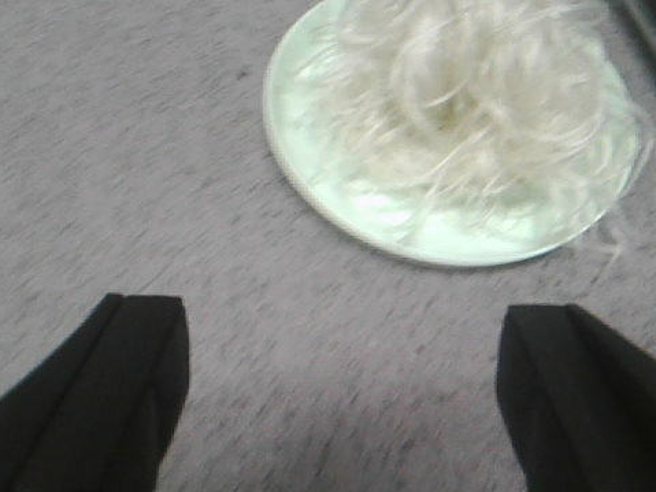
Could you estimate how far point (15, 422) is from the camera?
82 millimeters
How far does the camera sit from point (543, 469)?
91 millimeters
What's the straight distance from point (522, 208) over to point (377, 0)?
114 millimeters
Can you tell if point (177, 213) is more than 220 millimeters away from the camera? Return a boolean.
true
